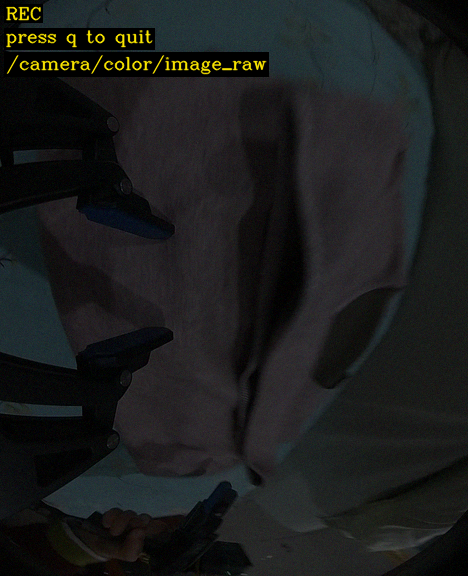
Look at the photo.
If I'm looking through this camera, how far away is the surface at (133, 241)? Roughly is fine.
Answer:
From where the picture was taken, the surface at (133, 241) is about 5 inches away.
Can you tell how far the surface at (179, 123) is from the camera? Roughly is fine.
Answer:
By my estimate, the surface at (179, 123) is 4 inches from the camera.
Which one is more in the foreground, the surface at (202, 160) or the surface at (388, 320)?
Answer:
Of the surface at (202, 160) and the surface at (388, 320), nearest the camera position is the surface at (202, 160).
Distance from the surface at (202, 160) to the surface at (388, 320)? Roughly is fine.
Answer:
The distance of the surface at (388, 320) from the surface at (202, 160) is about 12 inches.
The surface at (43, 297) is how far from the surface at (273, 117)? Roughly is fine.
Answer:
In the real scene, the surface at (273, 117) and the surface at (43, 297) are separated by 8 inches, point to point.
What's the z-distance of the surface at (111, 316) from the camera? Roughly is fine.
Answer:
Looking through the camera, the surface at (111, 316) is about 5 inches away.
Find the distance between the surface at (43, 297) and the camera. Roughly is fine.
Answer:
The z-distance from the camera to the surface at (43, 297) is 4 inches.
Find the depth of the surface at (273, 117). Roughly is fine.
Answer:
Along the camera's viewing axis, the surface at (273, 117) is 4 inches out.
